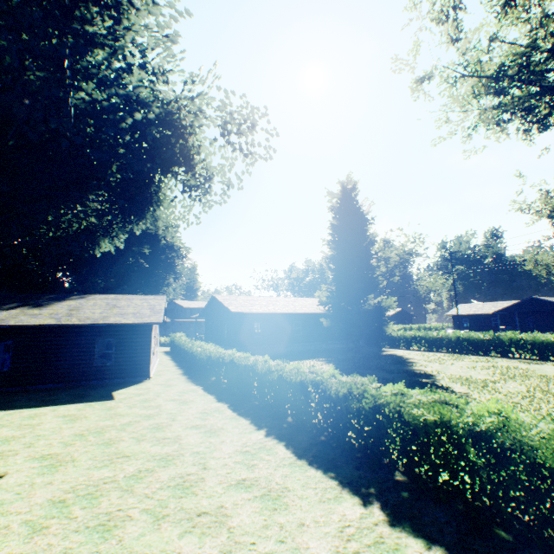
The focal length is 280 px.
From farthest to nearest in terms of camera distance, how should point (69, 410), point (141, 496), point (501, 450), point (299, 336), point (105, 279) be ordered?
1. point (105, 279)
2. point (299, 336)
3. point (69, 410)
4. point (141, 496)
5. point (501, 450)

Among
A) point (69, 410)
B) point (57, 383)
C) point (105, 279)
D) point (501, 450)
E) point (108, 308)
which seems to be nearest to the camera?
point (501, 450)

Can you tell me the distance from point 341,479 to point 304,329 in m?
25.6

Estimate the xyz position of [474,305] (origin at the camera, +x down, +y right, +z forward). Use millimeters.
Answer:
(5843, 41081, 57531)

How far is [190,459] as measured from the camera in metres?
7.13

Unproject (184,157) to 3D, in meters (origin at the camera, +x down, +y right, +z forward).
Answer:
(-6.34, -4.88, 14.66)

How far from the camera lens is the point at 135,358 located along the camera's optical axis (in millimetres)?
17422

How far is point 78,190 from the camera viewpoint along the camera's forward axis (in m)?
12.9

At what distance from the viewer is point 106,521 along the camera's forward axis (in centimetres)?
491

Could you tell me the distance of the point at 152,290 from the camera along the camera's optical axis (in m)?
42.7

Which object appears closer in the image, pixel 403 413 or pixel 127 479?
pixel 403 413

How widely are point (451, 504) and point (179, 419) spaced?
27.9ft

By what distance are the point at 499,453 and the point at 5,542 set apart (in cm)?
805

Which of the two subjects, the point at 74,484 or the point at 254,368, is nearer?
the point at 74,484

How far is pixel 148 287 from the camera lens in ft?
139

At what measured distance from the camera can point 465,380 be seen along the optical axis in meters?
15.5

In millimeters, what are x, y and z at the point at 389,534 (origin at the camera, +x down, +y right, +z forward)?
(4176, 1832, 4492)

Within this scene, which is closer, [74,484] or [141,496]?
[141,496]

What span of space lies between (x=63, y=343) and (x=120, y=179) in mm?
10164

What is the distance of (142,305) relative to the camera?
2009 centimetres

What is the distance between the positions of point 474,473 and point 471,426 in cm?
89

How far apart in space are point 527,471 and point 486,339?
91.6 ft

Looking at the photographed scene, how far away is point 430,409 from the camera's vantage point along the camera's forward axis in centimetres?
543
